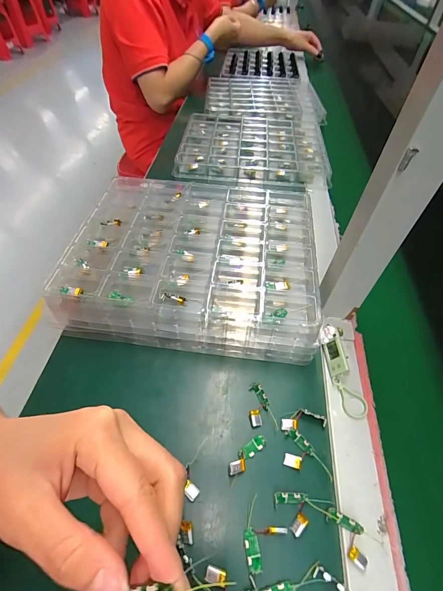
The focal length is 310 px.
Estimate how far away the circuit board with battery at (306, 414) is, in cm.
30.8
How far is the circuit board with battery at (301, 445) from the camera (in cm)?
29.1
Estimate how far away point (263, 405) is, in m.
0.31
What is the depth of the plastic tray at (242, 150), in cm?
65.8
